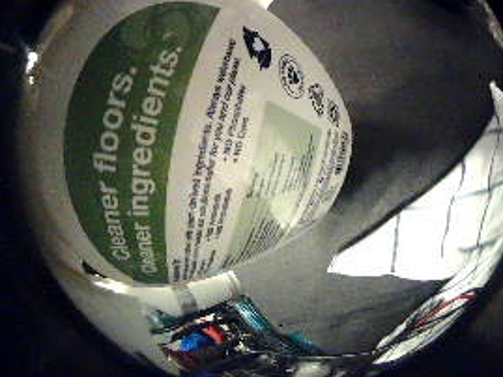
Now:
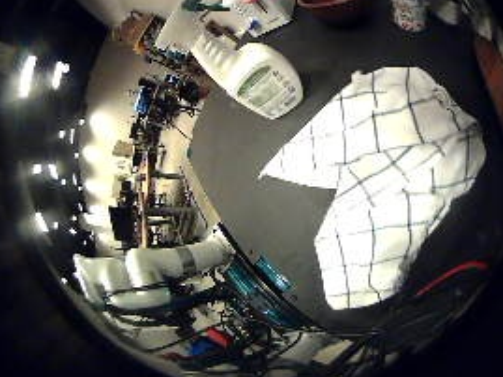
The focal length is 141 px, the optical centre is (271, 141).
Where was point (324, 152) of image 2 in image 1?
[459, 228]
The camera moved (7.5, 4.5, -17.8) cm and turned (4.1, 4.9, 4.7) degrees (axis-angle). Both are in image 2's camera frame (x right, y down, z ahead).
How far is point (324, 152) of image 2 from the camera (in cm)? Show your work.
Same point in image 1: (459, 228)
Lens distortion: too large to triangulate
Estimated depth ≈ 21.7 cm
